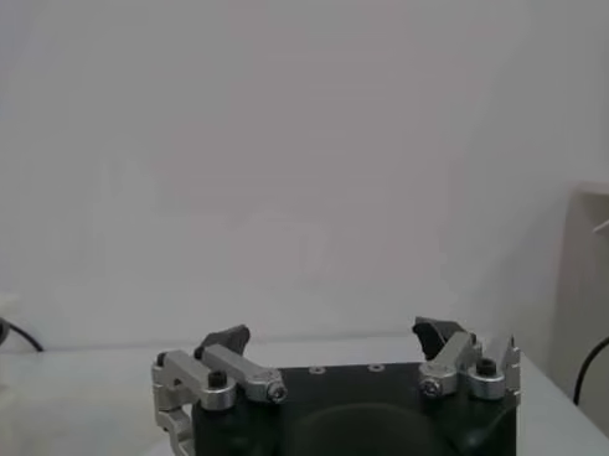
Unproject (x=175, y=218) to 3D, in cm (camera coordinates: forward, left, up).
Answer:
(61.4, 19.2, 1.4)

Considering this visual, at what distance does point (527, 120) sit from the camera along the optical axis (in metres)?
0.561

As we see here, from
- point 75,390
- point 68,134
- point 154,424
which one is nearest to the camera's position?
point 154,424

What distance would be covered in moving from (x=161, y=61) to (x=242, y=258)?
0.988 ft

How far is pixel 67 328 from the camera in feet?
2.113

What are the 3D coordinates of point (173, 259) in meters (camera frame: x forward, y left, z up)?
(0.625, 0.200, -0.048)

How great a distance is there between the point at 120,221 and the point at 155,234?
0.183 feet

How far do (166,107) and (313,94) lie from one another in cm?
20.9

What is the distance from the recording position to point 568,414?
1.301ft

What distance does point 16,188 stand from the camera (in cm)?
61.7

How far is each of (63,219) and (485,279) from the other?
641 mm

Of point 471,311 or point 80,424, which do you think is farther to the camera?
point 471,311

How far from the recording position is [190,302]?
0.636 metres

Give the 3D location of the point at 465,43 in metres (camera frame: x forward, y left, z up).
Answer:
(0.549, -0.218, 0.248)

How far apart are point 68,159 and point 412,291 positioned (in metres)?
0.547

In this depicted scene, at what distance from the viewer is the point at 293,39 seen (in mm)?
560

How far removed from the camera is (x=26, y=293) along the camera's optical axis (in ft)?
2.083

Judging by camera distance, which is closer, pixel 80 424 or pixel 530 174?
pixel 80 424

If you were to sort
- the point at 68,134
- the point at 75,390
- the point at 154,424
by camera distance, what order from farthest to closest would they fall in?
the point at 68,134 > the point at 75,390 > the point at 154,424

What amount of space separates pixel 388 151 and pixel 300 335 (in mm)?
307

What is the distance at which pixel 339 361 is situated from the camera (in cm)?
55.5

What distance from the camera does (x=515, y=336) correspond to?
61.3 centimetres
